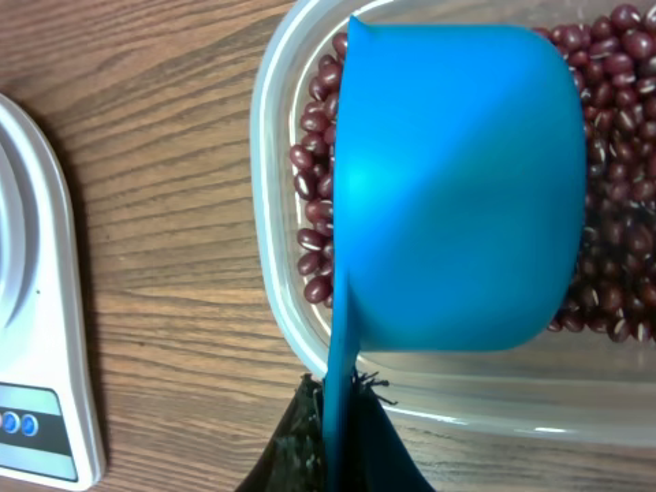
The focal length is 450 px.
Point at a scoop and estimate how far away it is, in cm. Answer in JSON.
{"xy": [461, 151], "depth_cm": 8.0}
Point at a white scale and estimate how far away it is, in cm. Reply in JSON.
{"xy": [4, 417], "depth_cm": 24.3}
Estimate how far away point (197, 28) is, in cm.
20.2
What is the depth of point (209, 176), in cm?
20.7
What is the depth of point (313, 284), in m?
0.117
